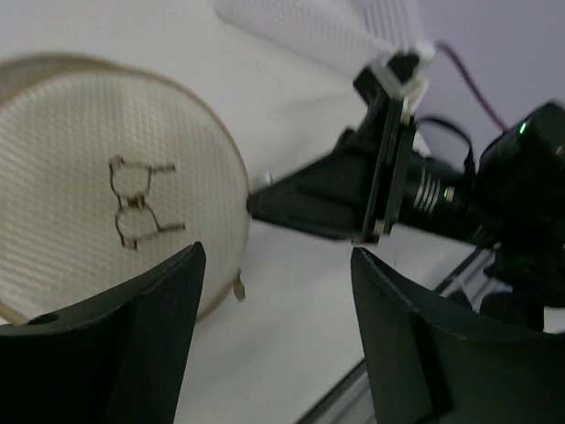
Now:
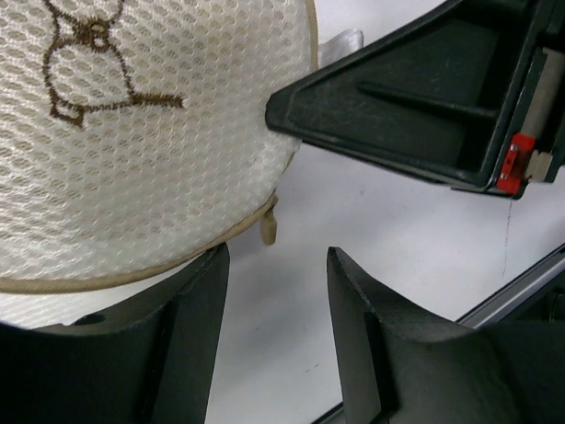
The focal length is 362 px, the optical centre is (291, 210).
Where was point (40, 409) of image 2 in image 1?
on the gripper
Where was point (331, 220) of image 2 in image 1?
[267, 291]
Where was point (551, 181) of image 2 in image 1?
moved
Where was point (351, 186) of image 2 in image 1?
[278, 265]
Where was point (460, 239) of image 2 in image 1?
hidden
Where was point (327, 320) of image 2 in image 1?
[272, 366]
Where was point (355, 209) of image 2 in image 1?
[283, 281]
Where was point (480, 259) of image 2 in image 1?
hidden
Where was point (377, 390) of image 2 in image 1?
on the gripper
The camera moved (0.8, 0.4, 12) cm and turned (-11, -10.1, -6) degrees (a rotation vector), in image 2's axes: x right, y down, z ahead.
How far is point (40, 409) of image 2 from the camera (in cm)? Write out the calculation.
In image 1: it moves with the camera, so can't triangulate
Estimated depth ≈ 4.5 cm
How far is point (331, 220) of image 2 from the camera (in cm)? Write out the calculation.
In image 1: (267, 291)
Lens distortion: small
Corrected for the turn = (267, 291) rotated by (11, 10.1, 6) degrees = (326, 221)
Shift in x = 326 − 331 = -5 px, too small to triangulate
Estimated depth ≈ 27.9 cm
